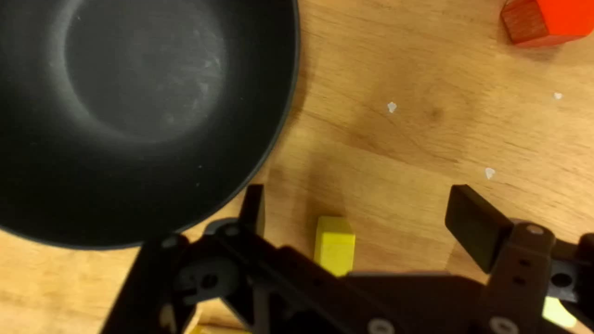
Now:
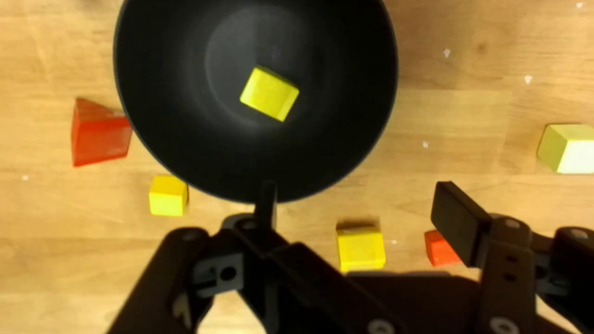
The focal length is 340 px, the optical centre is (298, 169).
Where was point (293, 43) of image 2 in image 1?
[192, 32]
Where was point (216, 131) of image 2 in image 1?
[47, 118]
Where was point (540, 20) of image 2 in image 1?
[511, 100]
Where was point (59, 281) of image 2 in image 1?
out of view
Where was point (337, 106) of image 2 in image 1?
[228, 130]
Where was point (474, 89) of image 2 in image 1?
[420, 166]
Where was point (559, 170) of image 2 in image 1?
hidden
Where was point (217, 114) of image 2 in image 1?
[58, 96]
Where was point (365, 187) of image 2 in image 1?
hidden
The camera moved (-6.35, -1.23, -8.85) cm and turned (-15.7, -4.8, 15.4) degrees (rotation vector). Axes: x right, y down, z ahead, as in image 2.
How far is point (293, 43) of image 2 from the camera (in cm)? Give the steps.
In image 1: (192, 32)
Lens distortion: small
With the camera's turn undone = (192, 32) rotated by (15.7, 4.8, -15.4) degrees = (159, -49)
Parallax in x = 159 - 293 = -134 px
Pixels from centre = 159 - 298 = -139 px
Depth = (focal length * move right - pixels from centre * move ahead) / parallax = (340 * (-6.35) - (-139) * (-8.85)) / (-134) = (-2159 - 1230.15) / (-134) = -3389.15 / (-134) = 25.3 cm
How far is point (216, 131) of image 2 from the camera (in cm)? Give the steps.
In image 1: (47, 118)
Lens distortion: small
With the camera's turn undone = (47, 118) rotated by (15.7, 4.8, -15.4) degrees = (60, 91)
Parallax in x = 60 - 216 = -156 px
Pixels from centre = 60 - 298 = -238 px
Depth = (focal length * move right - pixels from centre * move ahead) / parallax = (340 * (-6.35) - (-238) * (-8.85)) / (-156) = (-2159 - 2106.3) / (-156) = -4265.3 / (-156) = 27.3 cm
